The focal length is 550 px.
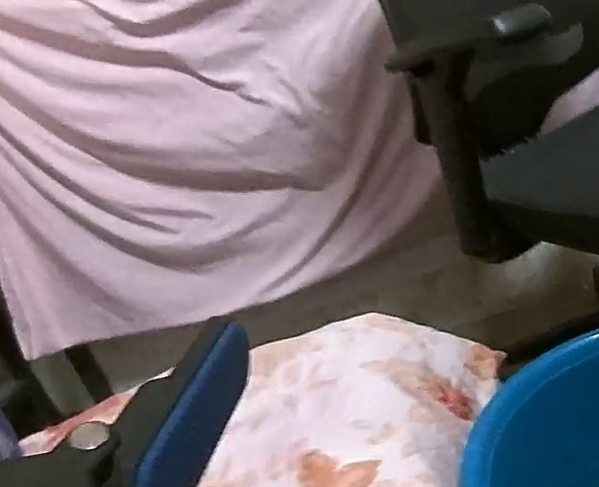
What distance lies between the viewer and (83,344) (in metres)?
1.49

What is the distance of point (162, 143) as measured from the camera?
3.858 ft

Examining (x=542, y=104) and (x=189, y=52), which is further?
(x=189, y=52)

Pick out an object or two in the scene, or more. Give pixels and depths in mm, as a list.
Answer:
- round blue plastic bucket (563, 458): 399 mm
- floral bedcover (347, 482): 308 mm

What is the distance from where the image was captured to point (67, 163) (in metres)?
1.22

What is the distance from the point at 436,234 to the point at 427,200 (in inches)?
3.77

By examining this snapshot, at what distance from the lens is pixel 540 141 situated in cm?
75.1

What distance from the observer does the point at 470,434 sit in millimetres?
365

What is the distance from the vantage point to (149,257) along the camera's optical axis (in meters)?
1.27

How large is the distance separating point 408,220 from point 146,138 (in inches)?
23.59

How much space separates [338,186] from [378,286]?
0.935 feet

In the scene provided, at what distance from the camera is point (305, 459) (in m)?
0.35

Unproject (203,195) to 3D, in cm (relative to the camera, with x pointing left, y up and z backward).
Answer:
(21.6, 10.2, -121.9)

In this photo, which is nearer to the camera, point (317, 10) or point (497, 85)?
point (497, 85)

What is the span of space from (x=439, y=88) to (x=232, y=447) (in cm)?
41.2

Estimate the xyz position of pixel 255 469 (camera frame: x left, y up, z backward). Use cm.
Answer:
(3.7, -15.7, -36.4)

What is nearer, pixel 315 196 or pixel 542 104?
pixel 542 104

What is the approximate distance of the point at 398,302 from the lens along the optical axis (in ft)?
4.31
